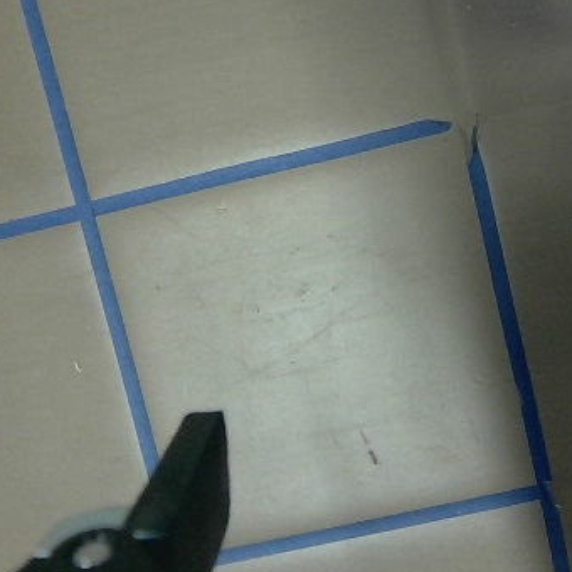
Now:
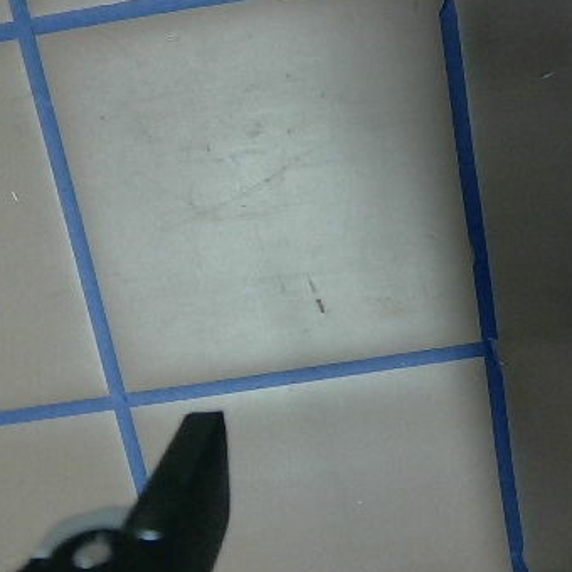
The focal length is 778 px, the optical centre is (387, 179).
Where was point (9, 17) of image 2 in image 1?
[71, 202]
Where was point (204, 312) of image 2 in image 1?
[260, 470]
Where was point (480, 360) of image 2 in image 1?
[536, 504]
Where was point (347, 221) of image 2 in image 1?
[394, 371]
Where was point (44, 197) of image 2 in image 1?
[105, 366]
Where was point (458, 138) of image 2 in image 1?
[495, 284]
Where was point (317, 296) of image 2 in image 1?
[369, 448]
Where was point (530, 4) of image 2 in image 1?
[553, 153]
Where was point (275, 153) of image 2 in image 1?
[321, 310]
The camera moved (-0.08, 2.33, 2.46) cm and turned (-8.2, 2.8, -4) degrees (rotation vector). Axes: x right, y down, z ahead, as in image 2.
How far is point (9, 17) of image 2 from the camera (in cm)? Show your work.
Same point in image 1: (71, 202)
Lens distortion: small
With the camera's turn undone = (71, 202) rotated by (8.2, -2.8, 4) degrees = (26, 65)
Shift in y = 65 - 17 = 48 px
Pixels from centre = 65 - 179 = -114 px
Depth = (focal length * move down - pixels from centre * move ahead) / shift = (778 * 2.33 - (-114) * 2.46) / 48 = (1812.74 - (-280.44)) / 48 = 2093.18 / 48 = 43.6 cm
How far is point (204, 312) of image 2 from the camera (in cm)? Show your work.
Same point in image 1: (260, 470)
Lens distortion: small
With the camera's turn undone = (260, 470) rotated by (8.2, -2.8, 4) degrees = (211, 341)
Shift in y = 341 - 312 = 29 px
Pixels from centre = 341 - 179 = 162 px
Depth = (focal length * move down - pixels from centre * move ahead) / shift = (778 * 2.33 - 162 * 2.46) / 29 = (1812.74 - 398.52) / 29 = 1414.22 / 29 = 48.8 cm
